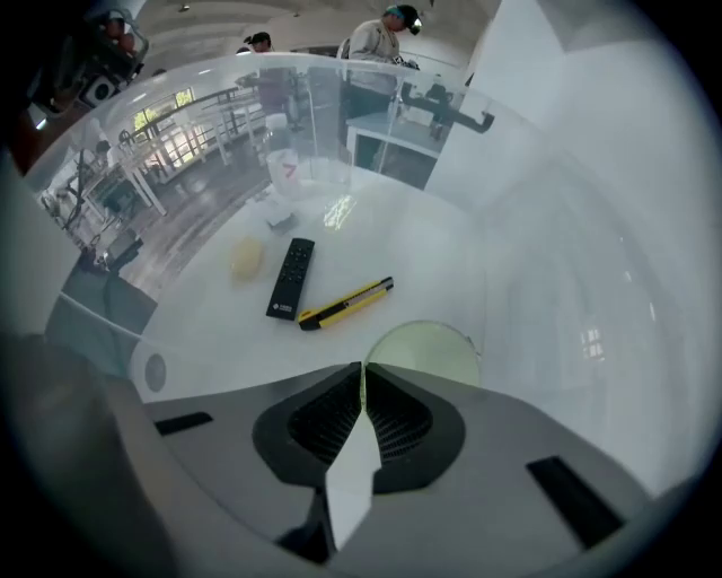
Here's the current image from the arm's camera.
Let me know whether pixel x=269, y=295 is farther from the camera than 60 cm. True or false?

False

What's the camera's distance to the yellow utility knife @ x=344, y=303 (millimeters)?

The yellow utility knife @ x=344, y=303 appears at a camera distance of 255 mm.

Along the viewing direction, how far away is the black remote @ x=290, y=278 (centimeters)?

The distance from the camera to the black remote @ x=290, y=278 is 26 cm.

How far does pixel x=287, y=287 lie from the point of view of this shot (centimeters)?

In this image, the depth of pixel x=287, y=287 is roughly 25 cm.

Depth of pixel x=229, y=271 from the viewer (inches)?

The distance from the camera to pixel x=229, y=271 is 11 in.

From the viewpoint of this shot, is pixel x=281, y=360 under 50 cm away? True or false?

True

